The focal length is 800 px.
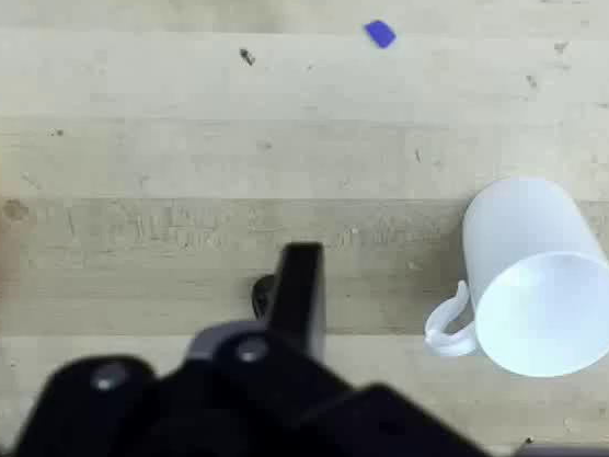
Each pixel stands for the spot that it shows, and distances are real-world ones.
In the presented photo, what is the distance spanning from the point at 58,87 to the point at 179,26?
0.226ft

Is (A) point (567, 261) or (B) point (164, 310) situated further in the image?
(B) point (164, 310)

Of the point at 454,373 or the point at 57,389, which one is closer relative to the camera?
the point at 57,389

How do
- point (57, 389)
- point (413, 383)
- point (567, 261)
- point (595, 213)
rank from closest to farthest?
point (57, 389) → point (567, 261) → point (595, 213) → point (413, 383)

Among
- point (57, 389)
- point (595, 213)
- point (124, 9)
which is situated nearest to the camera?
point (57, 389)

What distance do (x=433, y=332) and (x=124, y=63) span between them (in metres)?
0.202

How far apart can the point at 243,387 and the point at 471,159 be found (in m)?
0.327

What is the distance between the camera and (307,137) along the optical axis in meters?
0.415

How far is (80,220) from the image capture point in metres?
0.448

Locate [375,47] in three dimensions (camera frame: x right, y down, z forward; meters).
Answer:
(0.035, -0.088, 0.388)

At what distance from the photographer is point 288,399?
10.6cm

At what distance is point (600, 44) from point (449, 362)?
0.212 metres

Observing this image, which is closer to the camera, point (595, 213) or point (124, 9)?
point (124, 9)

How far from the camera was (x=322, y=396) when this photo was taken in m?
0.103

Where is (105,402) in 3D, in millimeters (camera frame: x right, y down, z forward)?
(-25, 22, 106)

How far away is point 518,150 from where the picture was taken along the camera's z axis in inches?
16.26

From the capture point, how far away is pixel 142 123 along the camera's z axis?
41.6 cm

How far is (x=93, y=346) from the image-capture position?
49.3cm

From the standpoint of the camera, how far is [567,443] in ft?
1.712

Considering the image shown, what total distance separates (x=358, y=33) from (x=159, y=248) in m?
0.164

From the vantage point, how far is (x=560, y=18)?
0.375 metres

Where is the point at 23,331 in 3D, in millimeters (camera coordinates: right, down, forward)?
(-161, 59, 489)

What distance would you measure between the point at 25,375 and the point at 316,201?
0.212 meters
